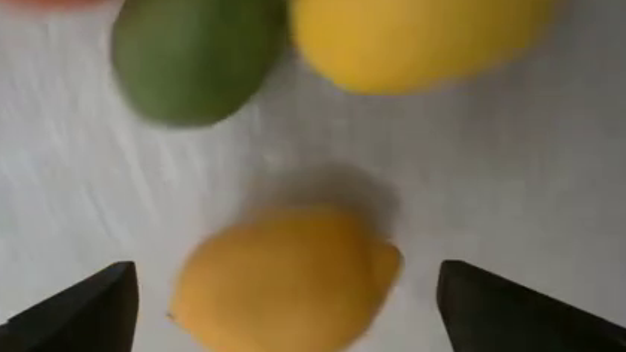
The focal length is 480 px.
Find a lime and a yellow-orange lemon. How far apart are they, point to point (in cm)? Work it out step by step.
Lime: at (195, 35), depth: about 11.7 cm
Yellow-orange lemon: at (282, 287), depth: about 13.2 cm
Difference across the image: about 6.8 cm
Depth difference = 13.2 - 11.7 = 1.5 cm
Total distance = sqrt(difference across the image^2 + depth difference^2) = sqrt(6.8^2 + 1.5^2) = 7.0 cm
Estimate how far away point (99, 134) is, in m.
0.194
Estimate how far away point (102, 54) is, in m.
0.182
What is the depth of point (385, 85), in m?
0.118
